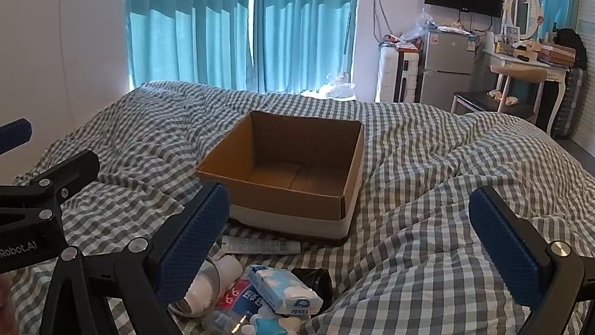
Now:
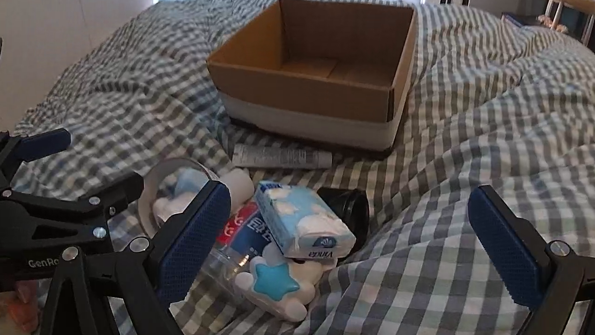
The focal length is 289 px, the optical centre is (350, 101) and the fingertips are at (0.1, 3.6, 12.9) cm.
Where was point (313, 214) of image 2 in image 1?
[292, 285]
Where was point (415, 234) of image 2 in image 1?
[362, 295]
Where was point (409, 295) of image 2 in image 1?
[358, 330]
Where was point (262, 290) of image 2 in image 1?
[261, 334]
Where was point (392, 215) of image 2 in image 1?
[349, 286]
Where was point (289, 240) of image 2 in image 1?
[278, 301]
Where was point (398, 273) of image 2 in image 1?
[351, 318]
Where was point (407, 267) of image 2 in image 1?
[356, 313]
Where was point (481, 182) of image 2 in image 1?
[412, 259]
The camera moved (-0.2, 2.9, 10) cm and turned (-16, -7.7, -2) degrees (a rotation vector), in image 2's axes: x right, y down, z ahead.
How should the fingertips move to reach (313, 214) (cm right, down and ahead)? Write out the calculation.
In image 1: (292, 285)
Lens distortion: too large to triangulate
Depth: about 18.4 cm
Right of the camera: about -2.5 cm
Down from the camera: about 7.6 cm
From the fingertips = (right, down, depth) - fingertips = (-2.5, 7.6, 18.4) - (0.1, 3.6, 12.9) = (-2.6, 4.0, 5.5) cm
Between the fingers? no
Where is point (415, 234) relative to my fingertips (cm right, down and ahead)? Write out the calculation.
In image 1: (362, 295)
Lens distortion: too large to triangulate
Depth: about 17.3 cm
Right of the camera: about 4.2 cm
Down from the camera: about 8.7 cm
From the fingertips = (right, down, depth) - fingertips = (4.2, 8.7, 17.3) - (0.1, 3.6, 12.9) = (4.1, 5.1, 4.4) cm
Between the fingers? no
